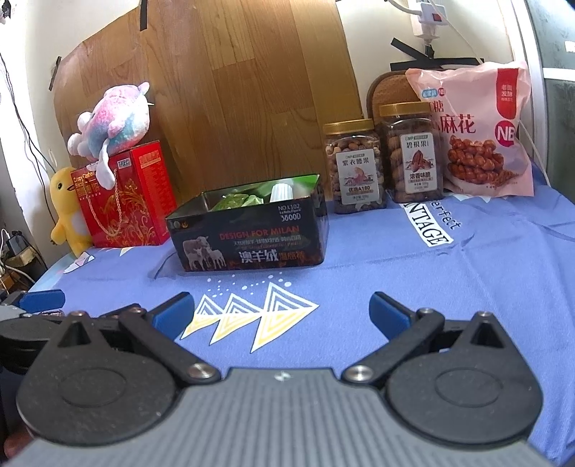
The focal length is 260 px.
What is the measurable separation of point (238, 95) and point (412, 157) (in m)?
0.337

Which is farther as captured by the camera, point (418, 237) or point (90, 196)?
point (90, 196)

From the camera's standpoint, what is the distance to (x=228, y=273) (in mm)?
336

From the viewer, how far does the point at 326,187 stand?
527mm

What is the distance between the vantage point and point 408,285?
239mm

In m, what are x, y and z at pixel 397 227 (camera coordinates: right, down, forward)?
(0.164, -0.004, 0.349)

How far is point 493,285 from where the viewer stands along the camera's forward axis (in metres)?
0.194

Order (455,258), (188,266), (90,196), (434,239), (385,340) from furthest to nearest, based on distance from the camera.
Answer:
(90,196) > (188,266) > (434,239) > (455,258) > (385,340)

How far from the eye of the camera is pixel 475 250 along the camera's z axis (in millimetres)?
247

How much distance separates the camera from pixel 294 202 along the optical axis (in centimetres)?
28.8

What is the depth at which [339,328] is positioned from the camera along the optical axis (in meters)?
0.217

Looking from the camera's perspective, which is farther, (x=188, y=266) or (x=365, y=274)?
(x=188, y=266)

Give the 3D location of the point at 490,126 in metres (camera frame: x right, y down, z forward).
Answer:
(0.331, -0.163, 0.300)

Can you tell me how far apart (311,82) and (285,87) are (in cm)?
5.0

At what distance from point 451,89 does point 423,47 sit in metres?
0.133

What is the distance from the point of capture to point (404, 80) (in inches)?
15.85

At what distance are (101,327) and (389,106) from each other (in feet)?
1.475
